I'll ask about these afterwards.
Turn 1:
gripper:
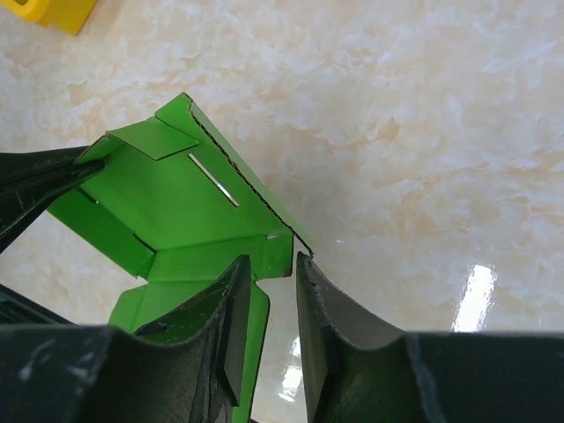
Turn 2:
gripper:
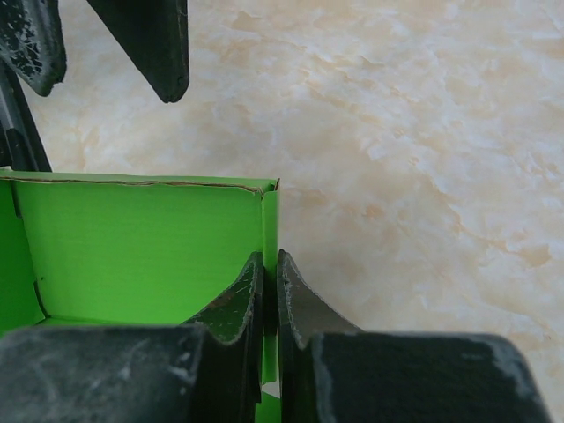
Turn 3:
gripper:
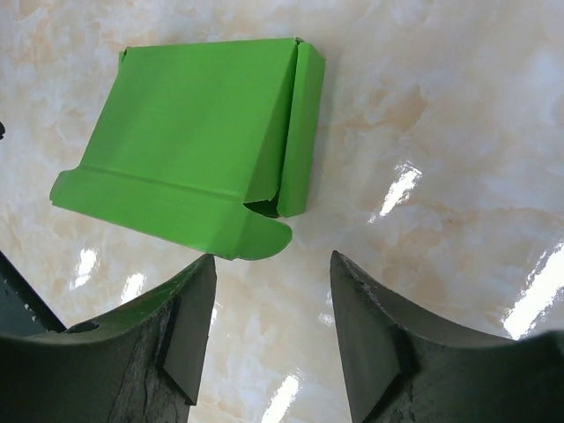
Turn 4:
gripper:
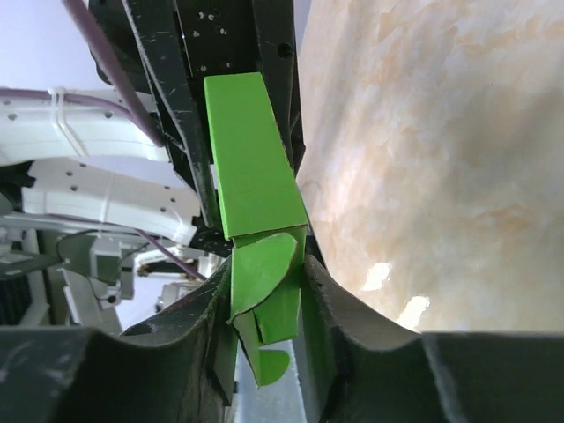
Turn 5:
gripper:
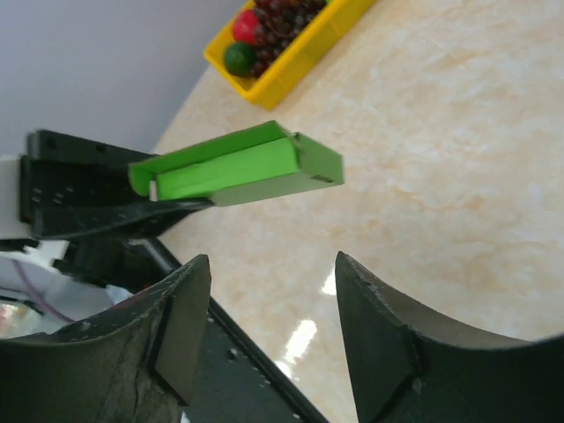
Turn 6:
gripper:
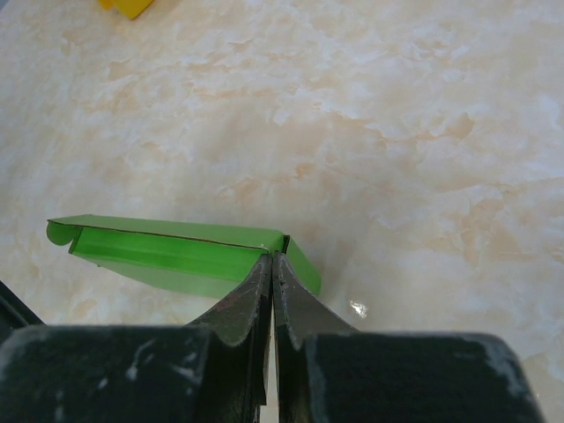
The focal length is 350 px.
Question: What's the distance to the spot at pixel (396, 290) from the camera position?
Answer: 213 mm

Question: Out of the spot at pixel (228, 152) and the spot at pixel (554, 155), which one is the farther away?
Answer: the spot at pixel (228, 152)

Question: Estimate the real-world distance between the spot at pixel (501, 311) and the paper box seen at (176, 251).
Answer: 180 mm

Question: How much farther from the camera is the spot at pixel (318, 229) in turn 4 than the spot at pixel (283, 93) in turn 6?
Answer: 141 mm

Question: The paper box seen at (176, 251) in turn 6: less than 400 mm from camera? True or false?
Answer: true

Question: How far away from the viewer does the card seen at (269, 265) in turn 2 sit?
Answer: 126 mm

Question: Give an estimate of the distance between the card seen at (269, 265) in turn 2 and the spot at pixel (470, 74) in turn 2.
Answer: 291 mm

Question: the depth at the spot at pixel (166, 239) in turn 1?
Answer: 232 mm

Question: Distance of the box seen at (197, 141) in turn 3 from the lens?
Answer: 164 mm

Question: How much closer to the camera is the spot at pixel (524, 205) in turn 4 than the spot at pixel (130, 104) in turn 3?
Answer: 28 mm

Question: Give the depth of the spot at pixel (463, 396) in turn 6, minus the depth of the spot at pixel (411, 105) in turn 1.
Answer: -258 mm

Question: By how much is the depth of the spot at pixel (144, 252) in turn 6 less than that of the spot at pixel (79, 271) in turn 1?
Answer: 198 mm

